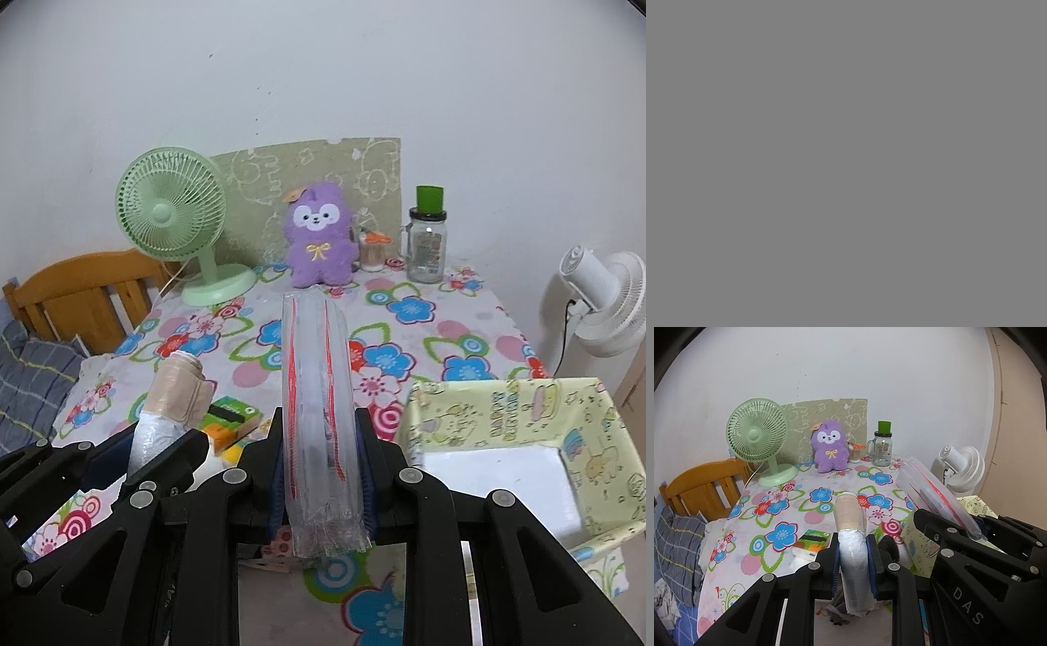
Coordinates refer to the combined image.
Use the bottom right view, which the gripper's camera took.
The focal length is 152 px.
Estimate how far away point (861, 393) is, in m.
0.551
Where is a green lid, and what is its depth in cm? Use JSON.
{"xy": [884, 427], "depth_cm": 53.2}
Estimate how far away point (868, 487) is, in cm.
48.7
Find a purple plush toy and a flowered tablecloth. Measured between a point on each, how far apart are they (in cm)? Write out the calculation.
Purple plush toy: at (829, 447), depth ≈ 54.8 cm
Flowered tablecloth: at (782, 513), depth ≈ 38.9 cm
Difference in the image plane ≈ 25.8 cm
Depth difference = 54.8 − 38.9 = 15.9 cm
Distance = √(difference in the image plane² + depth difference²) = √(25.8² + 15.9²) = 30.3 cm
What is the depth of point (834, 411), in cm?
57.8
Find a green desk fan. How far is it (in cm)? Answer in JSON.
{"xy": [757, 437], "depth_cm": 36.2}
